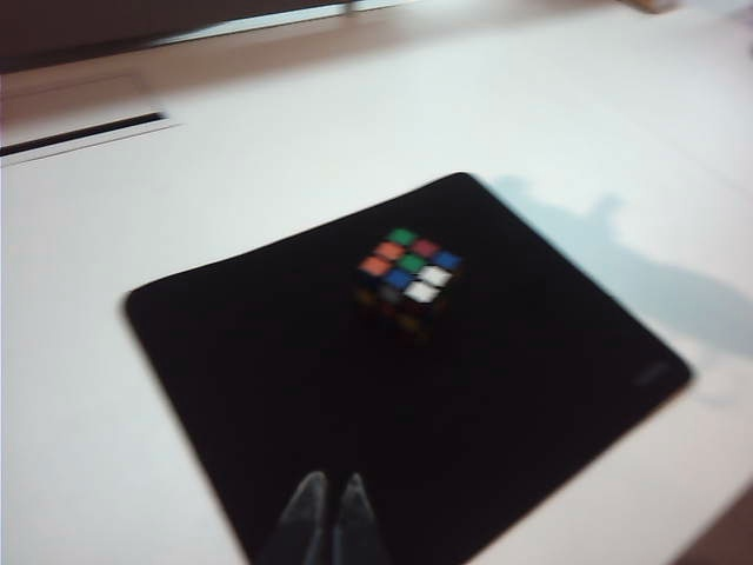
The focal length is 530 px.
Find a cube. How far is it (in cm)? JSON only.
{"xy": [406, 277], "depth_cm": 38.2}
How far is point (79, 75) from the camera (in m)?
0.58
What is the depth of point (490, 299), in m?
0.46
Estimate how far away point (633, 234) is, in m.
0.54
